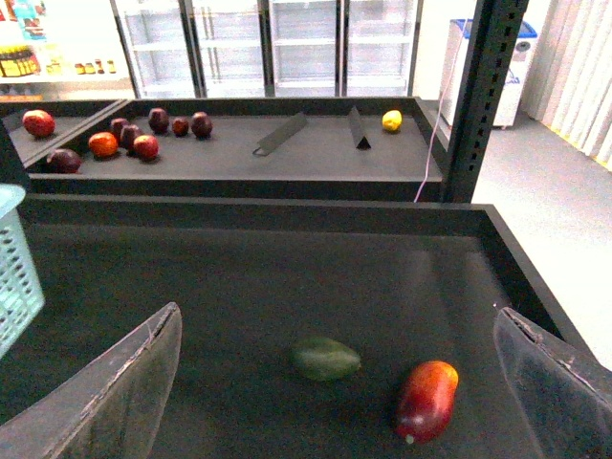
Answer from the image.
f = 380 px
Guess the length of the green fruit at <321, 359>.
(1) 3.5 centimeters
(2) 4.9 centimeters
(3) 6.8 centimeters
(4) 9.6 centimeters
4
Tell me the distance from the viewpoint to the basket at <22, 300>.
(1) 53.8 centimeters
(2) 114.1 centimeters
1
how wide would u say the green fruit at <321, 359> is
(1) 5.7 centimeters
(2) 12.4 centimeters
1
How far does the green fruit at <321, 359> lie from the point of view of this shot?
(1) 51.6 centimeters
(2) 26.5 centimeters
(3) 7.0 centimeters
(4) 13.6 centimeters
1
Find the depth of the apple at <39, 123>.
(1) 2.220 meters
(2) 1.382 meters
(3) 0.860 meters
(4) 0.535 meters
2
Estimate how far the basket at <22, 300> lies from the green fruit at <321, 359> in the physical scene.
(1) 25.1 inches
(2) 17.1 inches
2
